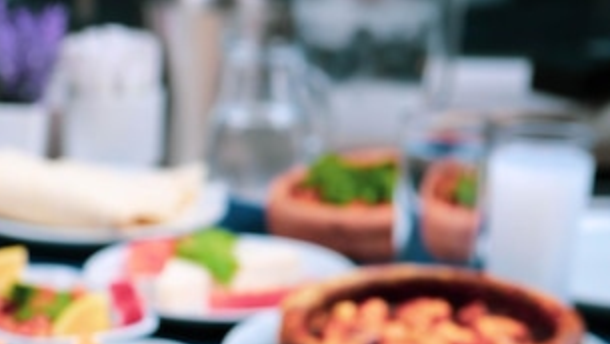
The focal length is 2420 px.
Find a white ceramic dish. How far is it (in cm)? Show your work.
Position in the image: (223, 317)
Edges: (91, 285), (353, 269)
Apparent size = sqrt((353 - 91)^2 + (285 - 269)^2) = 262 px
Actual size: about 17.0 cm
Depth = focal length * actual size / apparent size = 2420 * 17.0 / 262 = 157.0 cm
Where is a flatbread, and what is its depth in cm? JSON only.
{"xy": [73, 191], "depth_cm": 164.3}
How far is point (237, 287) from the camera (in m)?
1.523
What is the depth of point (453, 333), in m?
1.343
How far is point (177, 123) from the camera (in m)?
2.006
